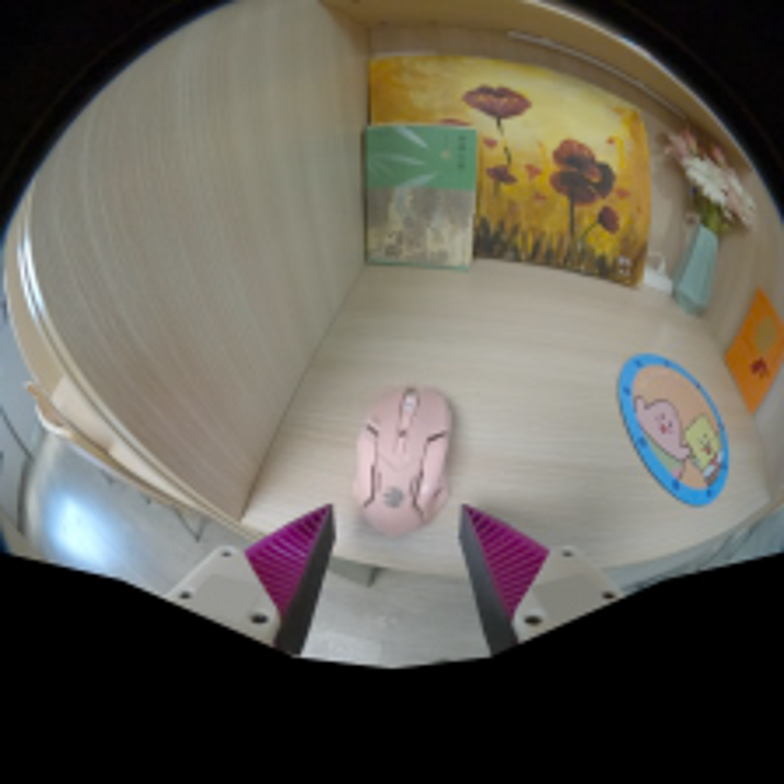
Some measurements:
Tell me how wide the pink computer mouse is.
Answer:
The pink computer mouse measures 2.2 inches across.
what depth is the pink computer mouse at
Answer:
As far as I can tell, the pink computer mouse is 8.1 inches from the camera.
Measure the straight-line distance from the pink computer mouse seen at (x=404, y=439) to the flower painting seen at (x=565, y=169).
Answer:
The distance of the pink computer mouse seen at (x=404, y=439) from the flower painting seen at (x=565, y=169) is about 19.0 inches.
